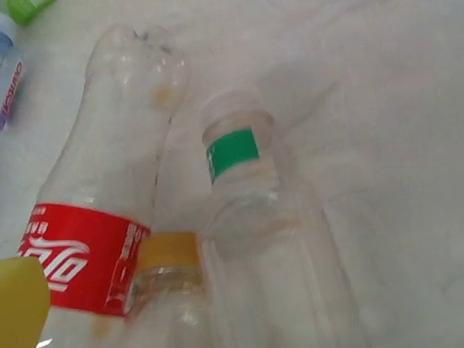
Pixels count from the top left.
The gap from the gripper tips to the green-banded bottle seen at (246, 199) is around 120 millimeters.
